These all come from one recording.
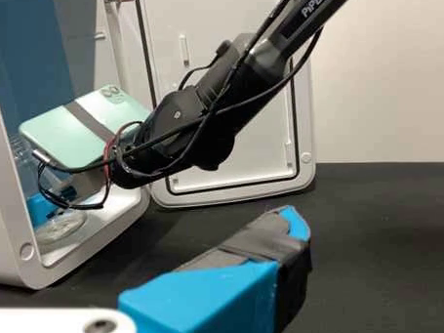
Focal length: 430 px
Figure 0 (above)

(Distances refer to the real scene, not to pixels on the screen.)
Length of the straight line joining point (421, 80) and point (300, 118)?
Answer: approx. 23.1 cm
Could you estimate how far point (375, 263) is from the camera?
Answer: approx. 47.2 cm
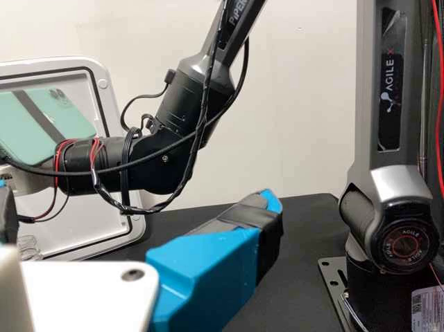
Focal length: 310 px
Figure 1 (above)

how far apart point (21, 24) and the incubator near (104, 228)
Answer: approx. 45.0 cm
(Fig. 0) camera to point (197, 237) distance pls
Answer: approx. 58.3 cm
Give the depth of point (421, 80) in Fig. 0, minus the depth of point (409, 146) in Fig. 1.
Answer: 45.8 cm
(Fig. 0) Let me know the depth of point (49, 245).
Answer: approx. 54.2 cm
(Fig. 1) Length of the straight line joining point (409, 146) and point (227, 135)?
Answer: approx. 47.2 cm
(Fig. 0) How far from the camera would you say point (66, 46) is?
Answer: approx. 62.7 cm
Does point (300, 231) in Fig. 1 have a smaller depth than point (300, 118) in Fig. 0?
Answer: yes
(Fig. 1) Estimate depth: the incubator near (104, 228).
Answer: approx. 60.9 cm
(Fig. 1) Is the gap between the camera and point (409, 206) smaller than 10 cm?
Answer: no
